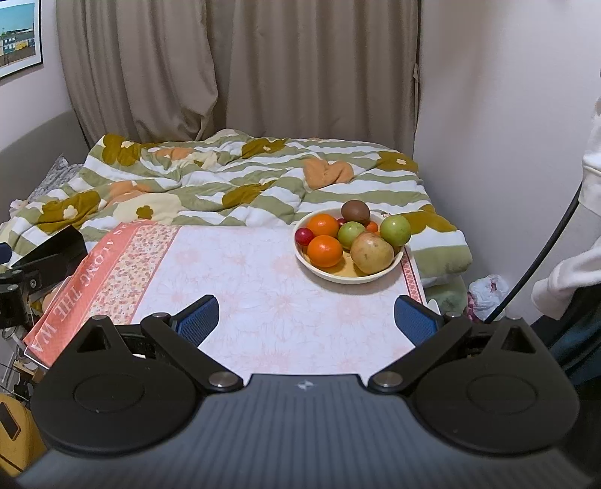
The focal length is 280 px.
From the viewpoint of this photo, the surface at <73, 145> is 50.5 inches away.
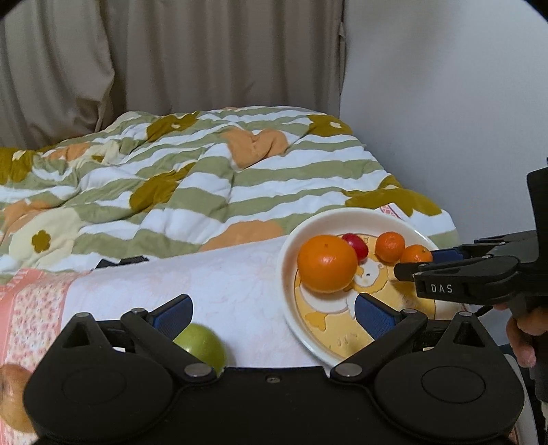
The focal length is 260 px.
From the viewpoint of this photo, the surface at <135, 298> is 9.6 inches away.
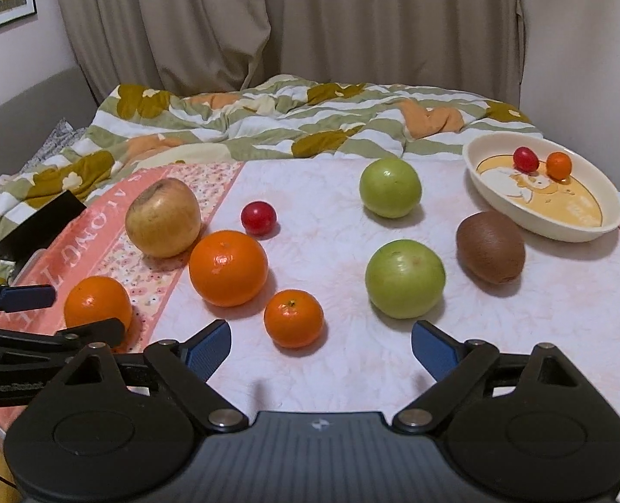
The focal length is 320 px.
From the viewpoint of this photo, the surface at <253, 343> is 8.2 inches away.
